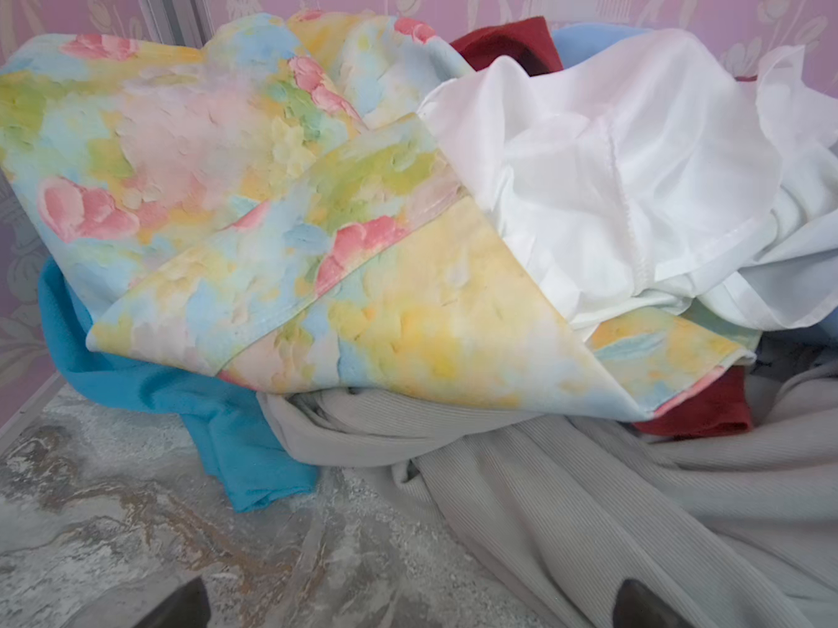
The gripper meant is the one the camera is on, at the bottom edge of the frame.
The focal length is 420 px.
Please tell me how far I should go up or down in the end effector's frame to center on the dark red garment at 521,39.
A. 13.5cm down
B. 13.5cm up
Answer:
B
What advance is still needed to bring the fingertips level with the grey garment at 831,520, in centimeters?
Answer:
2.5cm.
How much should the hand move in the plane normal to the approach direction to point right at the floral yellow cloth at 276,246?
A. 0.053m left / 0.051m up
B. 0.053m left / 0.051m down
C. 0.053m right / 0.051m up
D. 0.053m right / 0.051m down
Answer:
A
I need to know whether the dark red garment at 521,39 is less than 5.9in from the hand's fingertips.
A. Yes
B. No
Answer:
B
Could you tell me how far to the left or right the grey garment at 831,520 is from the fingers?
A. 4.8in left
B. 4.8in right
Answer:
B
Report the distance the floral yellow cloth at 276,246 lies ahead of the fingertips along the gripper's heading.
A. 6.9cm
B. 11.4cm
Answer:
B
